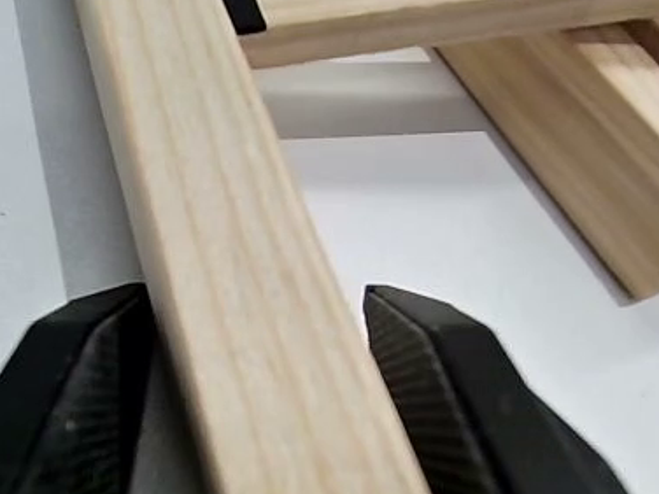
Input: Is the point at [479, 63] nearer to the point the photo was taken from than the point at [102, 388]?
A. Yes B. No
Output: B. No
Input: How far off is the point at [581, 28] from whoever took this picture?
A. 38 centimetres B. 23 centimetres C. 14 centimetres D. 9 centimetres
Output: C. 14 centimetres
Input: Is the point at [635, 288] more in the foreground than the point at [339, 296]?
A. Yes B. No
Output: B. No
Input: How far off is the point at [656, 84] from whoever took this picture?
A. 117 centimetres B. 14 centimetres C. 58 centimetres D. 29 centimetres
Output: B. 14 centimetres
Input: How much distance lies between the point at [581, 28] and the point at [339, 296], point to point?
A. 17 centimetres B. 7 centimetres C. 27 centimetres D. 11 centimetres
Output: D. 11 centimetres
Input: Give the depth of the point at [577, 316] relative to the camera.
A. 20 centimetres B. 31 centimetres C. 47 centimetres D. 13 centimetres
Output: D. 13 centimetres
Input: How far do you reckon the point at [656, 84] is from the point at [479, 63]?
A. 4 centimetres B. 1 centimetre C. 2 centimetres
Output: A. 4 centimetres
